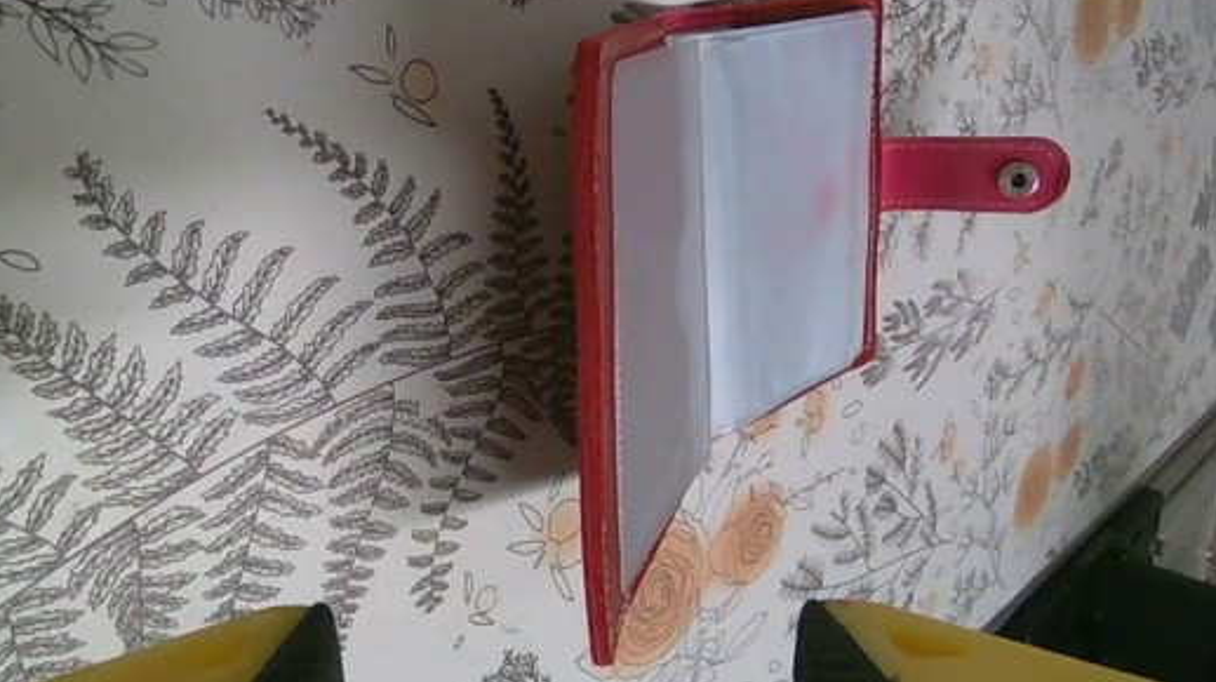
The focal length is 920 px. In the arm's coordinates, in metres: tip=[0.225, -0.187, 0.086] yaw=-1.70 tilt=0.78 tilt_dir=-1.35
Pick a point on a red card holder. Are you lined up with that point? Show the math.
Red card holder: at (633, 492)
Where the gripper would land if lowered vertically: (248, 454)
Error right in the picture: about 0.055 m
Error up in the picture: about -0.013 m
Picture right, in the arm's axes = (cos(yaw), sin(yaw)) = (cos(-1.70), sin(-1.70)) = (-0.129, -0.992)
Picture up, in the arm's axes = (-sin(yaw), cos(yaw)) = (0.992, -0.129)
Move = error right * picture right + error up * picture up = 0.055 * (-0.129, -0.992) + (-0.013) * (0.992, -0.129) = (-0.020, -0.053) m
Target = tip + move = (0.225, -0.187) + (-0.020, -0.053) = (0.205, -0.240) m
Distance to move = sqrt((-0.020)^2 + (-0.053)^2) = 0.057 m
Lined up (within 0.02 m)? 0.057 >= 0.02, so no
